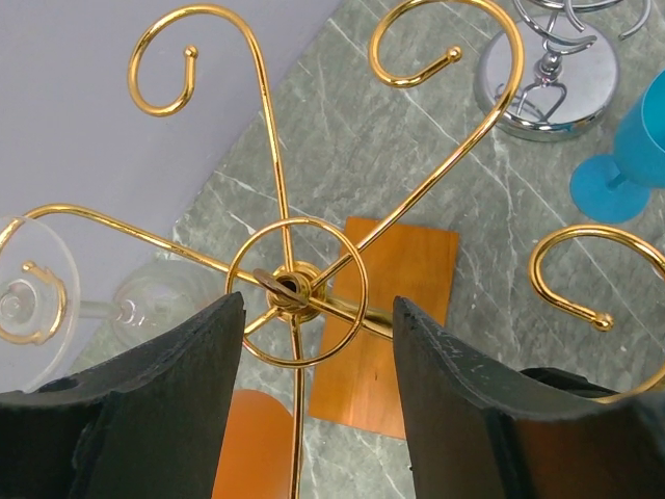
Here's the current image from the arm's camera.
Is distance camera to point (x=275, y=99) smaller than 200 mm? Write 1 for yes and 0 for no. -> 0
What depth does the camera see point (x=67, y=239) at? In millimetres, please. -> about 441 mm
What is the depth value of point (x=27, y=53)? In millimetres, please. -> about 323 mm
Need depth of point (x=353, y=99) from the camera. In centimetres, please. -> about 53.9 cm
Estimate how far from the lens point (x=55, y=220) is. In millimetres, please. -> about 420 mm
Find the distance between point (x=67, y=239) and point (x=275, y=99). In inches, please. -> about 11.3 in
